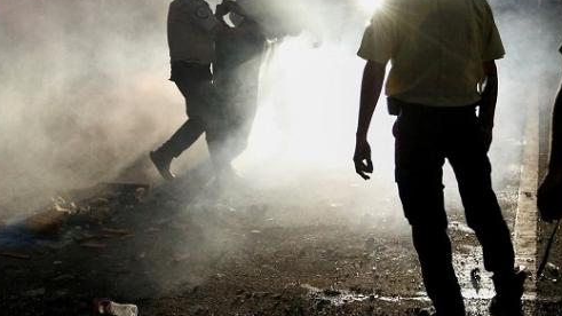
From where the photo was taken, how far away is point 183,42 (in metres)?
6.25

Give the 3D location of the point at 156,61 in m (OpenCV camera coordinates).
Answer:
(-2.57, -1.99, 15.46)

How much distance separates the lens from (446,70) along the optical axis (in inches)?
133

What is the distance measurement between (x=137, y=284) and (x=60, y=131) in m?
5.07

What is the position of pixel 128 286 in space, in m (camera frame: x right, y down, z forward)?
(-0.84, 0.71, 4.18)

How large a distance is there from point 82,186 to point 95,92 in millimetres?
5233

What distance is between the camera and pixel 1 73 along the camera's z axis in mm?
15564

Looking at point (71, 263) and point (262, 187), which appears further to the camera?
point (262, 187)

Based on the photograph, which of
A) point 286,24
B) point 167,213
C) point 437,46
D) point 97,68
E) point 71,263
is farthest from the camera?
point 97,68

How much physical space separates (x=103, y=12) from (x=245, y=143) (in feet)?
40.5

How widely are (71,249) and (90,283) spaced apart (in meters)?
0.71

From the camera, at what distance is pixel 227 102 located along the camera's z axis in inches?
262

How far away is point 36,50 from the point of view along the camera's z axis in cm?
1805

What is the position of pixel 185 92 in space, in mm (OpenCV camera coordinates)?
(-817, -566, 6466)

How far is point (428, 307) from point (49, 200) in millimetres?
3463

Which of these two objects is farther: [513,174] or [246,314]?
[513,174]

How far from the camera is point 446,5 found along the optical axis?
3.42 m

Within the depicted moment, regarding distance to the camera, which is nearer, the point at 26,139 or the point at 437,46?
the point at 437,46

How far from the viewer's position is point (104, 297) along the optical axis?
4.04 meters

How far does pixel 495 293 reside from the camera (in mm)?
3772

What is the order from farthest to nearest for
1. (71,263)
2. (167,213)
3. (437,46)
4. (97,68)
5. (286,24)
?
(97,68) → (286,24) → (167,213) → (71,263) → (437,46)

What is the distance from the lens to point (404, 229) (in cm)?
511

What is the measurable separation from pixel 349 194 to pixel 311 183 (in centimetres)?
48
